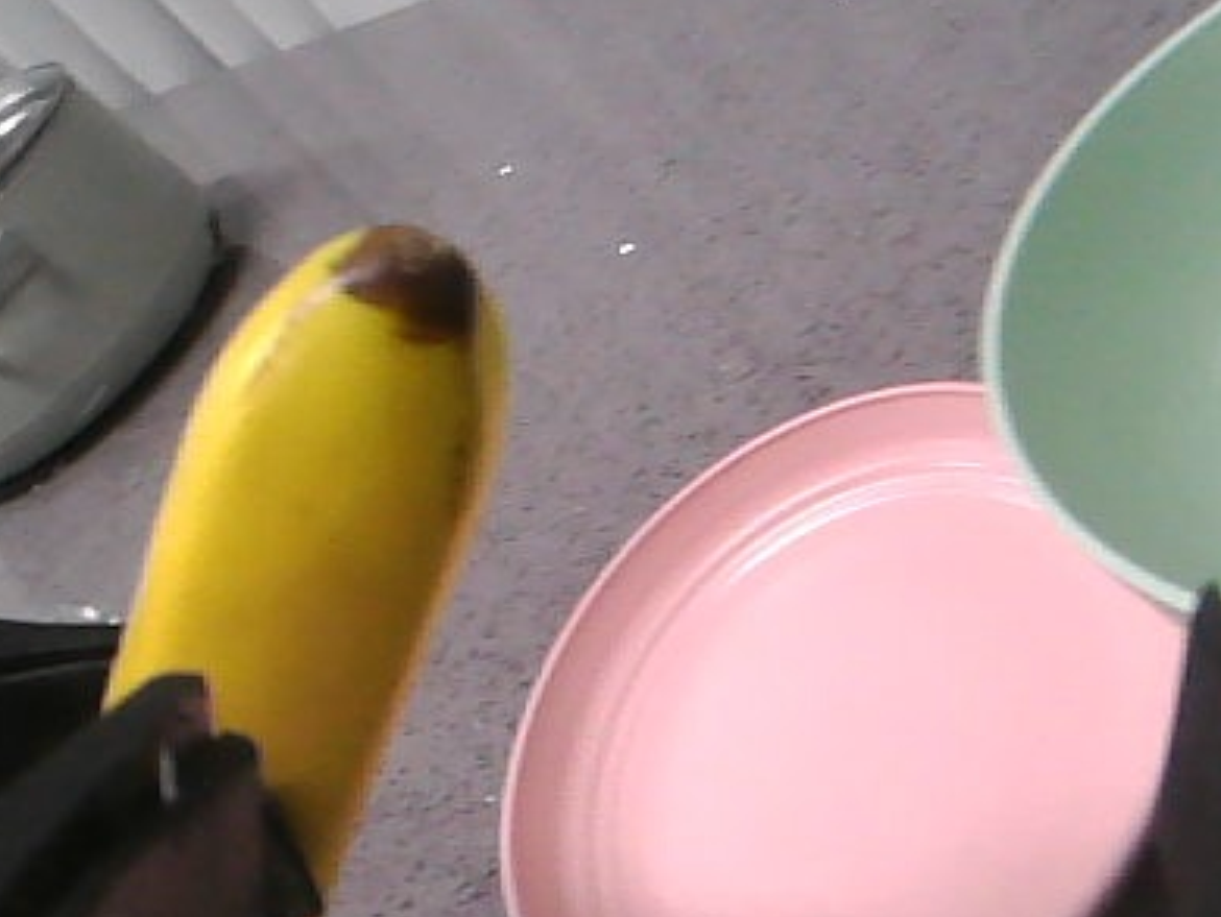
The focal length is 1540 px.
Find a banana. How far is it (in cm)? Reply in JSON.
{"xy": [327, 480], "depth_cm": 16.9}
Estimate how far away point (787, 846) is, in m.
0.392
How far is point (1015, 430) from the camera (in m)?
0.309
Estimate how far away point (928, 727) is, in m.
0.391
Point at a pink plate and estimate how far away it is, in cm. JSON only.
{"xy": [843, 746], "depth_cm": 40.3}
